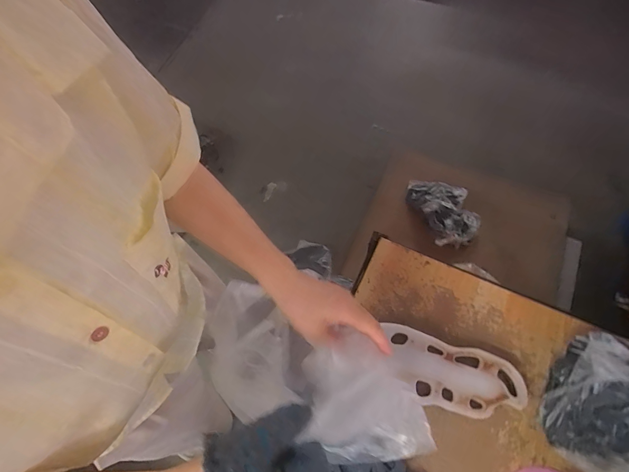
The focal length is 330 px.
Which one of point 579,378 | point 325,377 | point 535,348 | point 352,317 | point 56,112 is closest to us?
point 56,112

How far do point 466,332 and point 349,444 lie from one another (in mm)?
256

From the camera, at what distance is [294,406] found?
10.94 inches

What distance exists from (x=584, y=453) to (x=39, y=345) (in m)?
0.590

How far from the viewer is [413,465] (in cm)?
46.1

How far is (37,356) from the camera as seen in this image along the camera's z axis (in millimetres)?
192

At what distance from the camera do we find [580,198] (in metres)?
1.513

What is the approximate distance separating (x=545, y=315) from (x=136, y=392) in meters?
0.576

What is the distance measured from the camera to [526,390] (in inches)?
18.52

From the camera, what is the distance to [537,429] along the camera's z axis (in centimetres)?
46.7

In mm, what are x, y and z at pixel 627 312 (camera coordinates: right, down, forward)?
(957, 233, 1010)

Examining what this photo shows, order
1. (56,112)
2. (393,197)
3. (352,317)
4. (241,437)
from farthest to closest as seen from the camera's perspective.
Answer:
1. (393,197)
2. (352,317)
3. (241,437)
4. (56,112)

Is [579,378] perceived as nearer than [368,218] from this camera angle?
Yes

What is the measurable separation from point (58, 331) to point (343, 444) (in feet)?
1.124

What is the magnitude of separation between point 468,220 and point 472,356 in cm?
92.2

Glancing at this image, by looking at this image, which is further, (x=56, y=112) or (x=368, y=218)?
(x=368, y=218)

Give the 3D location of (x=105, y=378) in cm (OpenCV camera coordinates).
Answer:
(-15.3, 10.4, 24.1)

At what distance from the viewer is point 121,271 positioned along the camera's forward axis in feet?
0.779

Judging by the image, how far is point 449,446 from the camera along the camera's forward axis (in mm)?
473

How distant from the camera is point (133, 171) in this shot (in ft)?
0.818

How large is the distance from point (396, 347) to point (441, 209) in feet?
3.112

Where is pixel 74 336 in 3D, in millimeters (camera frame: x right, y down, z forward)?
(-155, 65, 213)
